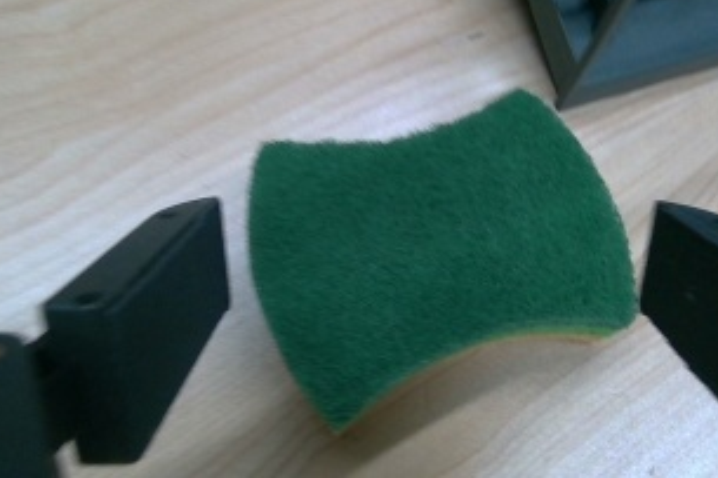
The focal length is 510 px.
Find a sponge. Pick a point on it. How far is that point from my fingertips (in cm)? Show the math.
Where the fingertips would meet: pixel (429, 229), depth ≈ 11.4 cm
Sponge: pixel (439, 243), depth ≈ 13.3 cm
Ahead = object depth − fingertip depth = 13.3 − 11.4 = 1.9 cm
Right of the fingertips ≈ 0.4 cm
Down from the fingertips ≈ 0.5 cm
Total distance = √(ahead² + right² + down²) = √(1.9² + 0.4² + 0.5²) = 2.0 cm
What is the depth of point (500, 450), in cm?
14.0
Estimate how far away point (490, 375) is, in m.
0.148
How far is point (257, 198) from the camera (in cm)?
13.6
